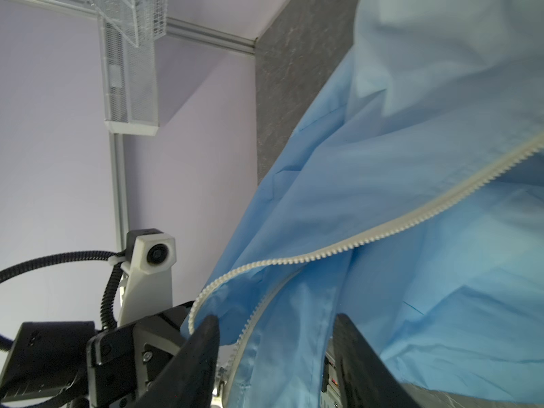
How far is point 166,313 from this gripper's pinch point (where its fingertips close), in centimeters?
15.5

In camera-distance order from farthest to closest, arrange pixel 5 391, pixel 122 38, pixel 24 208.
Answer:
pixel 24 208, pixel 122 38, pixel 5 391

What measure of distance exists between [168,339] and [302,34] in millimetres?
540

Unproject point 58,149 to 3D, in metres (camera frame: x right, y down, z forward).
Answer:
(-0.521, -0.126, 0.564)

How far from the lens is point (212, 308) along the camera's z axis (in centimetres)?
16.5

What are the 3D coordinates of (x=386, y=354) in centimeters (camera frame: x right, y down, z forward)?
(11.5, 14.1, 23.2)

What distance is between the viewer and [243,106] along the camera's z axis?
0.748 m

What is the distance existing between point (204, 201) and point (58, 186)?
350mm

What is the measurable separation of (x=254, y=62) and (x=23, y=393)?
0.822 m

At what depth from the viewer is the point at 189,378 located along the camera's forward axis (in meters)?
0.071

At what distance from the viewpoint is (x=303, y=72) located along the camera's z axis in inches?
18.86

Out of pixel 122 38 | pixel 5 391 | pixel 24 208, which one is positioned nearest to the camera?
pixel 5 391

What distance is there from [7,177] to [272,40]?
27.49 inches

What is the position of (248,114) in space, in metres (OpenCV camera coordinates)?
(-0.078, -0.282, 0.756)

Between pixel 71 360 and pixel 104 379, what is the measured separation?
0.035m

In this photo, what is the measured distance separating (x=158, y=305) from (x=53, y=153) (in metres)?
0.583

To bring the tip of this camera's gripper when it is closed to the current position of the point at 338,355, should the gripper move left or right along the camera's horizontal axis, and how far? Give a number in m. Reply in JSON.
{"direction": "right", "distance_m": 0.023}

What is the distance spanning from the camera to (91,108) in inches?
22.95

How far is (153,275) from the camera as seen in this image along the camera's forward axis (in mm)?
207

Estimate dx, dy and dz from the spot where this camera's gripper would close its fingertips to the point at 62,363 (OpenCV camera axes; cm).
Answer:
(-16.9, 7.2, 9.5)

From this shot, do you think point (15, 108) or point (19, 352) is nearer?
point (19, 352)

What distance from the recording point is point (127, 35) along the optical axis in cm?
44.6

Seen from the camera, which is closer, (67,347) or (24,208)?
(67,347)

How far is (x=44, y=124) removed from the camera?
54.9 cm

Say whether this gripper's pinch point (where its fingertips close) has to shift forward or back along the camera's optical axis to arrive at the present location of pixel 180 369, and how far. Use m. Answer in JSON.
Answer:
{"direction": "back", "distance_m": 0.026}

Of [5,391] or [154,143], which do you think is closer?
[5,391]

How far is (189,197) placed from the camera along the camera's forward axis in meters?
0.703
